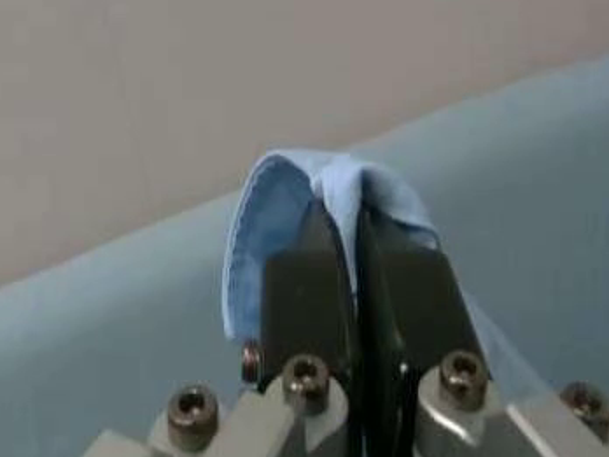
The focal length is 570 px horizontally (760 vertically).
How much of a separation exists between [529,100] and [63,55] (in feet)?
1.637

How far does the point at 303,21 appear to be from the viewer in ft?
2.110

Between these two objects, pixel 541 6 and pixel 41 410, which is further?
pixel 541 6

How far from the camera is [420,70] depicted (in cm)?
69.7

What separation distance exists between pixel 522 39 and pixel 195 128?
42.2 cm

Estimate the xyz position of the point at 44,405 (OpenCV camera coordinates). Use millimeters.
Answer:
(-248, 126, 529)

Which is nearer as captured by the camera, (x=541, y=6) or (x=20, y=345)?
(x=20, y=345)

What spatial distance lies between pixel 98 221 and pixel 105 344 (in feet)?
0.405

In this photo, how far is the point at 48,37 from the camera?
56.1 centimetres

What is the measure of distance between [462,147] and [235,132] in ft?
0.821

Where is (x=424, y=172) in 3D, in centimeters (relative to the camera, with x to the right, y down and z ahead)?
(12.4, -4.3, 59.8)

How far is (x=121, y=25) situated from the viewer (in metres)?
0.582

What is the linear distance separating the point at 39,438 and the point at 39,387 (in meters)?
0.037

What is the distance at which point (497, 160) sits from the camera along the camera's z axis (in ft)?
2.035

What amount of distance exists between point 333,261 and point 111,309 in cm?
46.4

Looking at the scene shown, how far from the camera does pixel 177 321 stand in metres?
0.548

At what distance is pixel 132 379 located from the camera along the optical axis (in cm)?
54.3

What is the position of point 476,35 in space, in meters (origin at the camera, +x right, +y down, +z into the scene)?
(0.211, -0.178, 0.711)

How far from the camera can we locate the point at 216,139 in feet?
2.097

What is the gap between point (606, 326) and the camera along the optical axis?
2.251 ft
